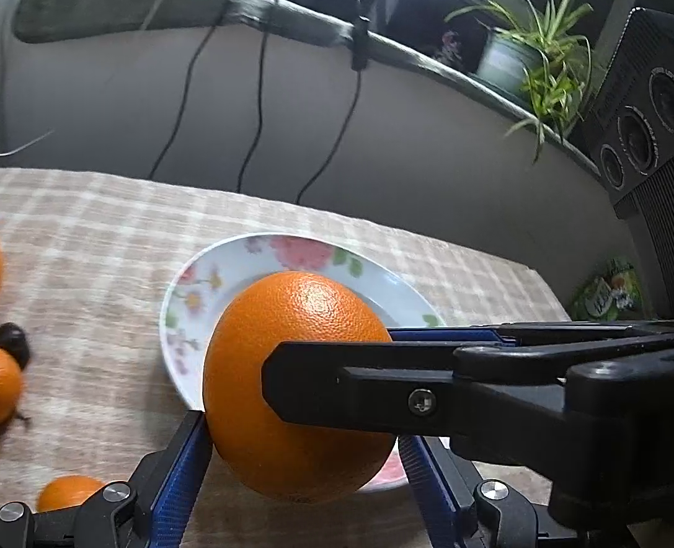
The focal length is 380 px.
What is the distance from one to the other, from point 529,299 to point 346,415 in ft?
1.40

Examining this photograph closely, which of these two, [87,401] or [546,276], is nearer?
[87,401]

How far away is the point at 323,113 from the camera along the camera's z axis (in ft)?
1.47

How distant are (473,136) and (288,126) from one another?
26.0cm

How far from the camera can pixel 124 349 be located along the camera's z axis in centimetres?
18.0

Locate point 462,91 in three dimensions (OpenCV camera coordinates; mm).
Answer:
(172, -251, 458)

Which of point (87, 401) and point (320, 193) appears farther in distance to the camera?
point (320, 193)

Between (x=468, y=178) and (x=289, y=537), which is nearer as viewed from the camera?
(x=289, y=537)

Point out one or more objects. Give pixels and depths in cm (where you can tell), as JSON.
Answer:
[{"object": "checked cloth", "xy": [115, 216], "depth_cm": 26.3}, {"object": "plant", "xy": [540, 61]}]

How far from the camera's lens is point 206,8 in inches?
13.37

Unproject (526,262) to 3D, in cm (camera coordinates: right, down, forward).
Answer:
(36.9, -3.0, 67.8)

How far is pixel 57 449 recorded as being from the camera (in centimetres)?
12.1

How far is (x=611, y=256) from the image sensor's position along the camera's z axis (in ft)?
2.34

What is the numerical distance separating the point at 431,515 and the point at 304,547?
91 millimetres

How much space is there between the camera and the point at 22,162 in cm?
38.4

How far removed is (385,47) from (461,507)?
0.48 m

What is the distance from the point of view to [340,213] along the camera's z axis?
54.0 centimetres

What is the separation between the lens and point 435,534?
0.07 m
